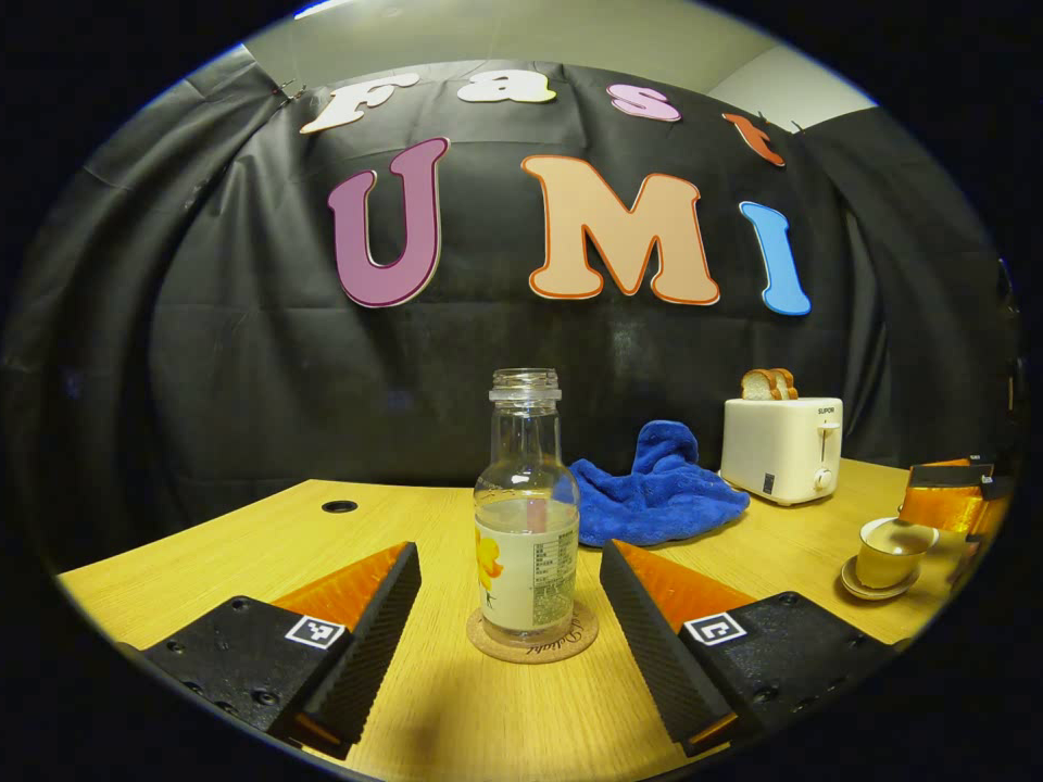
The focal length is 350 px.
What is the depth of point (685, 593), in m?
0.092
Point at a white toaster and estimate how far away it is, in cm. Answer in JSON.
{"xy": [782, 432], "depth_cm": 34.4}
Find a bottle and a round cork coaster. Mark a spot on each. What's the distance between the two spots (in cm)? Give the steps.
Bottle: pixel (526, 497), depth ≈ 15.6 cm
Round cork coaster: pixel (575, 642), depth ≈ 15.7 cm
Difference across the image ≈ 11.8 cm
Depth difference = 15.7 − 15.6 = 0.1 cm
Straight-line distance = √(difference across the image² + depth difference²) = √(11.8² + 0.1²) = 11.8 cm
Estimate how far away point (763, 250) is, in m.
0.501
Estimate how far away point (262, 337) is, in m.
0.501
